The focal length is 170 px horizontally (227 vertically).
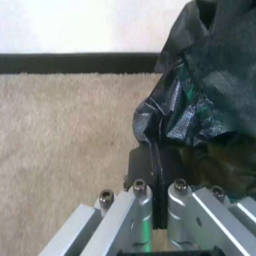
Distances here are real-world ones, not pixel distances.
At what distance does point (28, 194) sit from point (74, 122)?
0.508ft

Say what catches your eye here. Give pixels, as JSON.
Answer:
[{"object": "bag", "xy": [224, 88]}]

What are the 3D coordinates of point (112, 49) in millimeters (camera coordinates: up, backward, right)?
(165, -496, -44)

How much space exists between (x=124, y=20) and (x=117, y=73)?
0.128 metres

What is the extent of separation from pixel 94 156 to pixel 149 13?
0.292 meters

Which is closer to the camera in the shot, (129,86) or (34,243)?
(34,243)

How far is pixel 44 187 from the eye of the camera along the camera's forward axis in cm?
36.6

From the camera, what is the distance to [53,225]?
330 mm

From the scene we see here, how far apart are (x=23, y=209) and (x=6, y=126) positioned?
18.0 cm

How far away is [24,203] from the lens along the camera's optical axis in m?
0.350

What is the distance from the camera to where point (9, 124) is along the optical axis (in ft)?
1.451

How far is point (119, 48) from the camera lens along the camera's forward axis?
19.33 inches

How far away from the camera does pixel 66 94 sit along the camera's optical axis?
0.494 meters

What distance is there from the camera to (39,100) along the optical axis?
0.482 metres

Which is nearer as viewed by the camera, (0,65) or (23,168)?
(23,168)

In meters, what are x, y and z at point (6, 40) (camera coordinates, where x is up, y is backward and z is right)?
(0.180, -0.494, -0.333)

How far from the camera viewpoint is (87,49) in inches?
19.69
